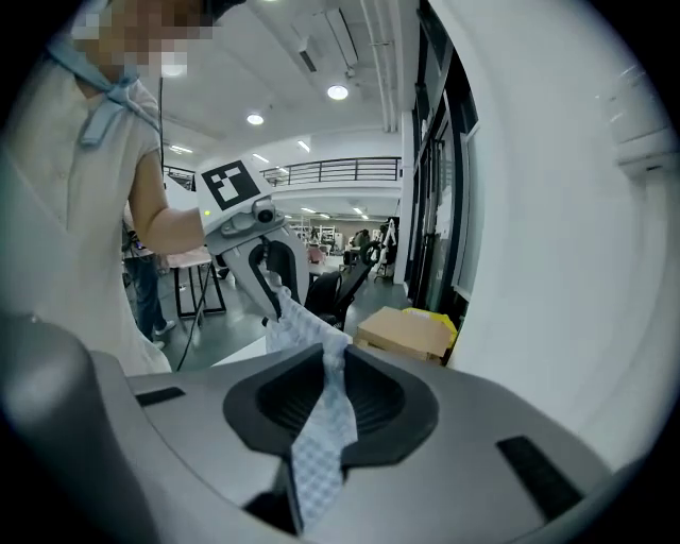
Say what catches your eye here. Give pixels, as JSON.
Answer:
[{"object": "checked cloth", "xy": [324, 413]}]

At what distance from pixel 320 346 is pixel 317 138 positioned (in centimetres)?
644.6

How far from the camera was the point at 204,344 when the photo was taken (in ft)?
4.378

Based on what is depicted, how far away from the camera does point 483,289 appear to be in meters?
0.307

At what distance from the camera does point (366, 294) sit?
3014 millimetres

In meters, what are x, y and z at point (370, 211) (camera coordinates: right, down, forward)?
(1.144, -1.918, 5.250)

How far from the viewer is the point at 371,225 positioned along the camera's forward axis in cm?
510.8

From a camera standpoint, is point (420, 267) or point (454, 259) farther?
point (420, 267)

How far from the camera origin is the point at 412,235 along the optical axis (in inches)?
135.64

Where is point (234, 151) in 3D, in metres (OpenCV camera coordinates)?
(-3.953, -4.505, 4.748)

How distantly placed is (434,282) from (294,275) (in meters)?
1.897

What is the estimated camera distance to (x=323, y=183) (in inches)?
197.13

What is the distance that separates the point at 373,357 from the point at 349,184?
5356mm

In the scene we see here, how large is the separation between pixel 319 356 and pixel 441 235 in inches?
74.11

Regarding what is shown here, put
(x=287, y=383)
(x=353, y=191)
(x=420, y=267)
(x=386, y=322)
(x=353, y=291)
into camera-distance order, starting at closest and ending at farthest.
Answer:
(x=287, y=383)
(x=386, y=322)
(x=353, y=291)
(x=420, y=267)
(x=353, y=191)

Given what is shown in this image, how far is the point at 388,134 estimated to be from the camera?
390.1cm

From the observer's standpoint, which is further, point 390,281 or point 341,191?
point 341,191

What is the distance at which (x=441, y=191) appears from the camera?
5.081 ft
